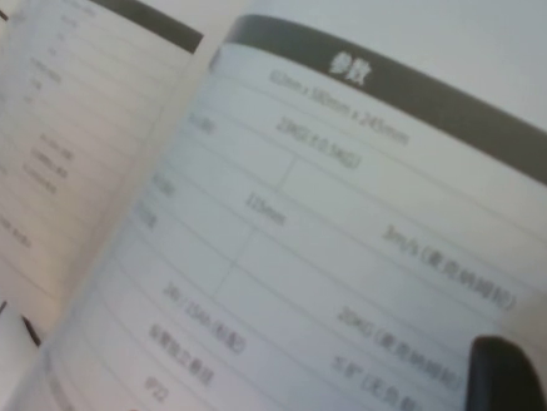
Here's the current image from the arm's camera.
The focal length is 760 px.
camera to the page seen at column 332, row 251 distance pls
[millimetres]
130 millimetres

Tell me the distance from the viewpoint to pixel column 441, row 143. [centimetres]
13 centimetres

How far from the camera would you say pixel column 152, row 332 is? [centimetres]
15 centimetres

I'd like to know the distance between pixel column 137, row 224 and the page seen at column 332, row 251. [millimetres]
50 millimetres

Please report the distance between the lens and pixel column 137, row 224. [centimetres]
16 centimetres

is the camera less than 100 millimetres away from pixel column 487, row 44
nope

